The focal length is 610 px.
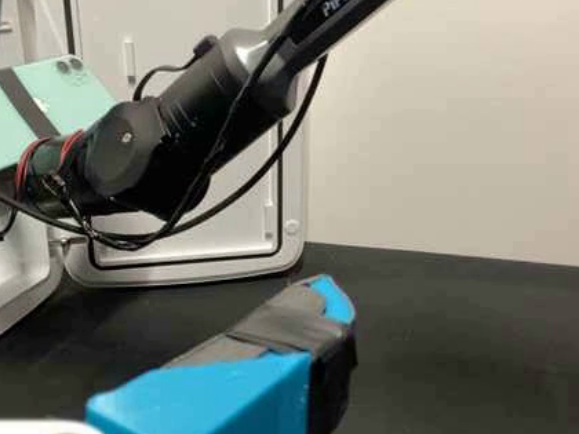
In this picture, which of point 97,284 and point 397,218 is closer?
point 97,284

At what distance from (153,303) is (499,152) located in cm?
43.7

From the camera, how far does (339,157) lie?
79.0cm

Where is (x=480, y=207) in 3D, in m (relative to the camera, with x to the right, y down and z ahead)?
(0.229, -0.011, 0.773)

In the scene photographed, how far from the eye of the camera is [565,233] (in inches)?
30.10

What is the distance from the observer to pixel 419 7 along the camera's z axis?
727 millimetres

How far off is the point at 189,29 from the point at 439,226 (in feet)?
1.274

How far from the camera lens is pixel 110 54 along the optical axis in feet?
1.964

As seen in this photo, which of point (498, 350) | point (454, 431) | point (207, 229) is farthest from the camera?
point (207, 229)

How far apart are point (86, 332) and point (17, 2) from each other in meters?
0.314

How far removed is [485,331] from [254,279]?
0.247m

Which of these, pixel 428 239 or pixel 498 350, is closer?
pixel 498 350

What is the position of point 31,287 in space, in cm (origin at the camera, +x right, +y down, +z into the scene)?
(-25.7, 7.0, 59.4)

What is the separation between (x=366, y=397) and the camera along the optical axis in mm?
471

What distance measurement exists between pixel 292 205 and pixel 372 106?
0.173 metres

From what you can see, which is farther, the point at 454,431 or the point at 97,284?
the point at 97,284

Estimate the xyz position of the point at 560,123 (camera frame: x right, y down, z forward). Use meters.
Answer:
(0.302, -0.105, 0.735)

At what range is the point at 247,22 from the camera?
24.59 inches

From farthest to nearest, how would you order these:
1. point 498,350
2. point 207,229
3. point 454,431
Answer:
point 207,229 > point 498,350 > point 454,431

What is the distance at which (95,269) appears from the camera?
2.119ft

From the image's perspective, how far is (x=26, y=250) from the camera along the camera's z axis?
62.5 centimetres

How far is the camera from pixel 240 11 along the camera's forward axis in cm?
62.0

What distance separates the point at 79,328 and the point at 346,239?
0.375 metres
